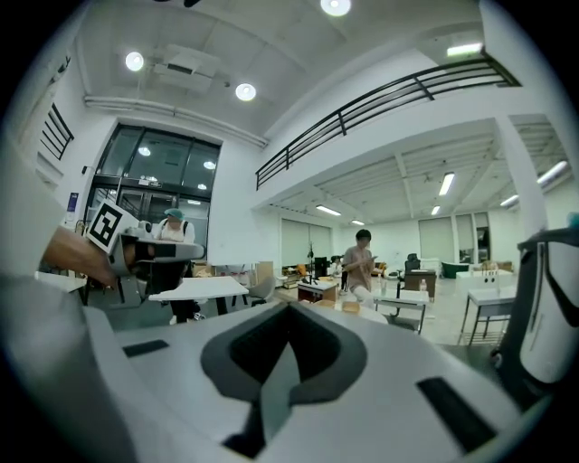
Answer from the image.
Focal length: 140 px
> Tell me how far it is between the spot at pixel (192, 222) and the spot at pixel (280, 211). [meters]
2.91
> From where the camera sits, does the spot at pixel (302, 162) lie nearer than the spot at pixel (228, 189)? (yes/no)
yes
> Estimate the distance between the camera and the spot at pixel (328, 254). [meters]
6.83
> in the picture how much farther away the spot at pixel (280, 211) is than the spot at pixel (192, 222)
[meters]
1.62
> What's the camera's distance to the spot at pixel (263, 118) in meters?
3.44
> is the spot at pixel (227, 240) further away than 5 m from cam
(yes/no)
no
